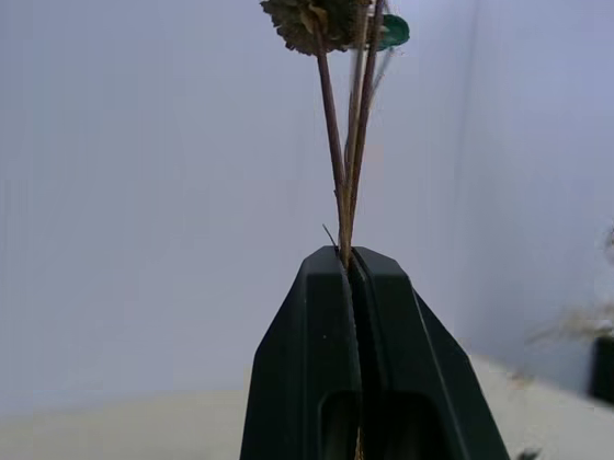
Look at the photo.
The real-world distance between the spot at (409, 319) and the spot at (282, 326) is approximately 2 cm.
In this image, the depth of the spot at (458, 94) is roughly 79 cm.
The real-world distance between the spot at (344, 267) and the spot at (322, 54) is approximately 5 cm.
